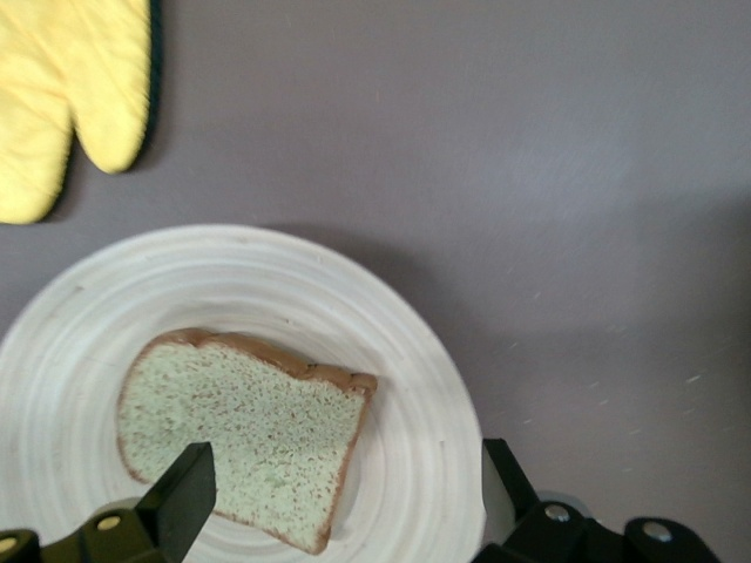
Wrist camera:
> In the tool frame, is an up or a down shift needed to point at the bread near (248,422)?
down
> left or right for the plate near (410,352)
right
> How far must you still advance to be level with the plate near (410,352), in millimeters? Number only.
85
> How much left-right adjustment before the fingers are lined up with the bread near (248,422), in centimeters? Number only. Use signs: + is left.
6.6
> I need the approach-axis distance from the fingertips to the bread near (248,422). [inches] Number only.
4.1
